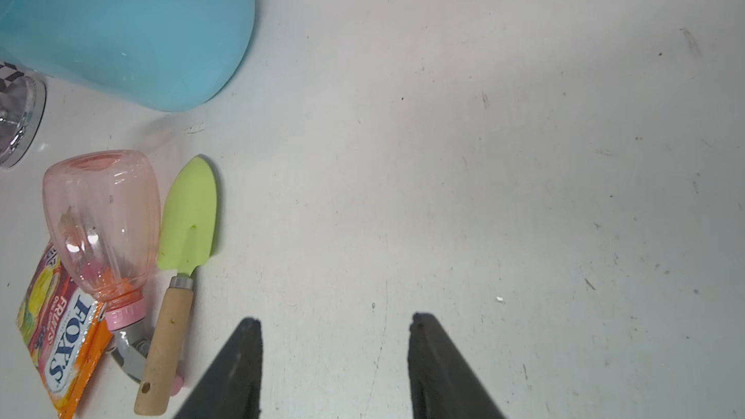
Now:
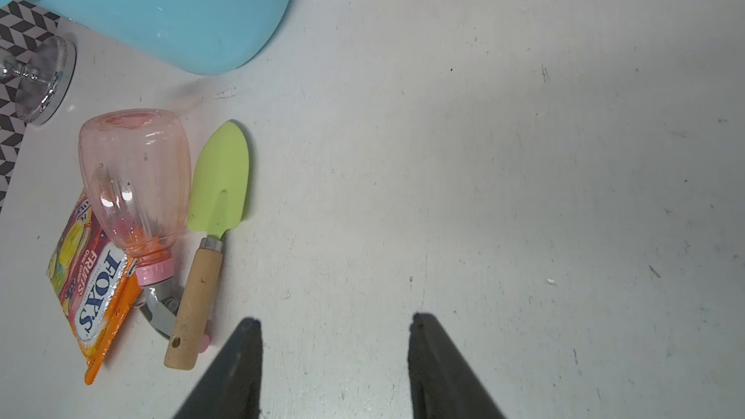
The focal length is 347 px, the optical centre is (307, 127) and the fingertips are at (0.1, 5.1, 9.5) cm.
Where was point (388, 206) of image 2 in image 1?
[349, 234]
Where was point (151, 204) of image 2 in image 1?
[119, 245]
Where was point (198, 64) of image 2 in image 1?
[164, 102]
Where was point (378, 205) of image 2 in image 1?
[340, 233]
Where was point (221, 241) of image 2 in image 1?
[191, 278]
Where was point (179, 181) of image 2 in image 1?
[148, 220]
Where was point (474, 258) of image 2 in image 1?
[429, 281]
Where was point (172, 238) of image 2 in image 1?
[143, 278]
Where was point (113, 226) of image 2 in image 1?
[80, 272]
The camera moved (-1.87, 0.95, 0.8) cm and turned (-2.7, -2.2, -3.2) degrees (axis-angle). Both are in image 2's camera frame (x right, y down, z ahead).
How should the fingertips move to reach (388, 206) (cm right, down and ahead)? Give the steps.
Match in image 1: (349, 234)
Lens distortion: small
With the camera's turn undone = (349, 234) rotated by (2.7, 2.2, 3.2) degrees = (356, 219)
Disparity in x = 356 - 388 = -32 px
Pixels from centre = 356 - 307 = 49 px
Depth = (focal length * move right - pixels from centre * move ahead) / disparity = (347 * (-1.87) - 49 * 0.8) / (-32) = (-648.89 - 39.2) / (-32) = -688.09 / (-32) = 21.5 cm
Right of the camera ≈ 5.0 cm
Down from the camera ≈ 4.6 cm
Offset = (right, down, depth) - fingertips = (5.0, 4.6, 21.5) - (0.1, 5.1, 9.5) = (4.9, -0.5, 12.0) cm
Would the fingertips close on that exact spot? no
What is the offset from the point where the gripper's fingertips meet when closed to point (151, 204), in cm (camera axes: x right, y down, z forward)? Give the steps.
Match in image 1: (119, 245)
Lens distortion: small
With the camera's turn undone = (119, 245) rotated by (2.7, 2.2, 3.2) degrees = (133, 215)
Disparity in x = 133 - 151 = -18 px
Pixels from centre = 133 - 307 = -174 px
Depth = (focal length * move right - pixels from centre * move ahead) / disparity = (347 * (-1.87) - (-174) * 0.8) / (-18) = (-648.89 - (-139.2)) / (-18) = -509.69 / (-18) = 28.3 cm
Right of the camera ≈ -12.8 cm
Down from the camera ≈ 5.9 cm
Offset = (right, down, depth) - fingertips = (-12.8, 5.9, 28.3) - (0.1, 5.1, 9.5) = (-12.9, 0.8, 18.8) cm
Would the fingertips close on that exact spot? no
